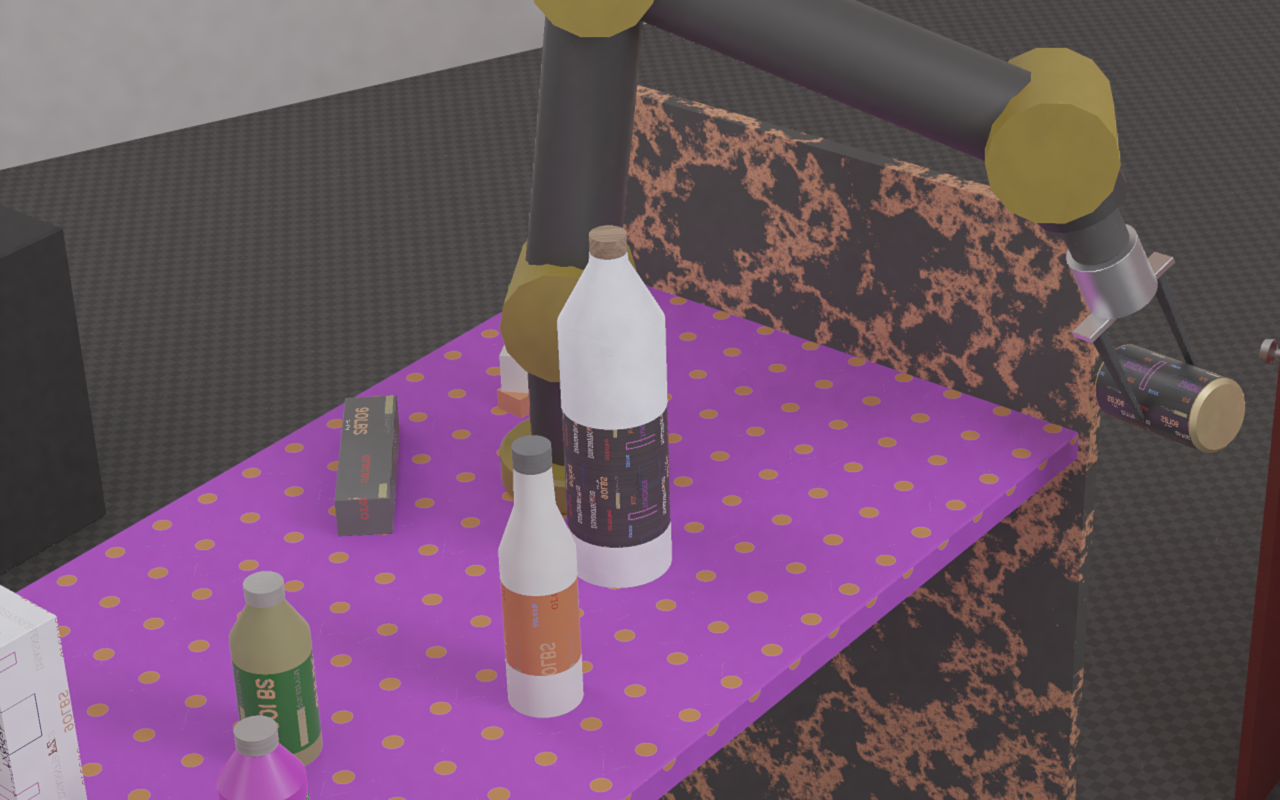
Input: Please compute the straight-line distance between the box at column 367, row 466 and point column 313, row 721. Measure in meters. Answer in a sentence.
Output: The distance of the box at column 367, row 466 from point column 313, row 721 is about 0.37m.
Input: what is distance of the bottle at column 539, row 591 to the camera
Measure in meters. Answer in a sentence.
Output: From the look of it, the bottle at column 539, row 591 is 2.03m from the camera.
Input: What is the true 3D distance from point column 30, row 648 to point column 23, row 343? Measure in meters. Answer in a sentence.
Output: A string stretched from point column 30, row 648 to point column 23, row 343 would measure 1.67m.
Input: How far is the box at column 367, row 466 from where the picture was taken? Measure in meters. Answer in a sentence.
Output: The range from the camera to the box at column 367, row 466 is 2.35m.
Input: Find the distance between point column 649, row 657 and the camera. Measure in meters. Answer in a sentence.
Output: Seen from the camera, point column 649, row 657 lies at a depth of 2.15m.
